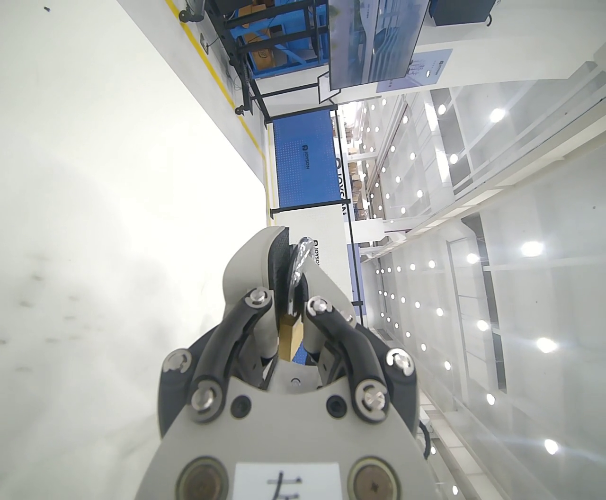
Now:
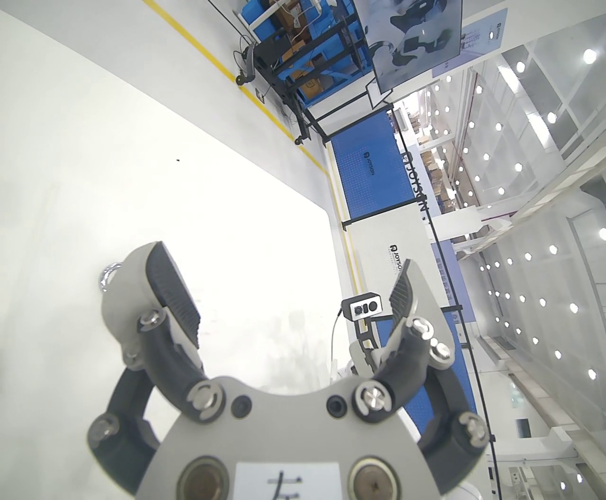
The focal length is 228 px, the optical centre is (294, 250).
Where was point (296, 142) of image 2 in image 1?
[237, 111]
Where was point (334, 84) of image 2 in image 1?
[287, 64]
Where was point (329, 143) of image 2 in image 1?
[271, 125]
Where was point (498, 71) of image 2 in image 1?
[424, 108]
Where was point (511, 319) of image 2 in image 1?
[392, 315]
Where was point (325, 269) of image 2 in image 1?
hidden
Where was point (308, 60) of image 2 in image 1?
[266, 28]
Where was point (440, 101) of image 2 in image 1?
[373, 120]
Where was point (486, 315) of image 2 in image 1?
[375, 310]
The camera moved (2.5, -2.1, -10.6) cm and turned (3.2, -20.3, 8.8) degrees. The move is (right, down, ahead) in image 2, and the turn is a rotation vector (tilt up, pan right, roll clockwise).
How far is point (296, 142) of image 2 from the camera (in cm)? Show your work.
Match in image 1: (237, 111)
Lens distortion: small
Without the rotation = (237, 111) rotated by (-3.2, 20.3, -8.8) degrees = (301, 136)
Shift in y = 136 - 142 = -6 px, too small to triangulate
Depth by eye ~ 255.4 cm
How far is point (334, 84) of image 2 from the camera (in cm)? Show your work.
Match in image 1: (287, 64)
Lens distortion: too large to triangulate
Depth by eye ~ 265.2 cm
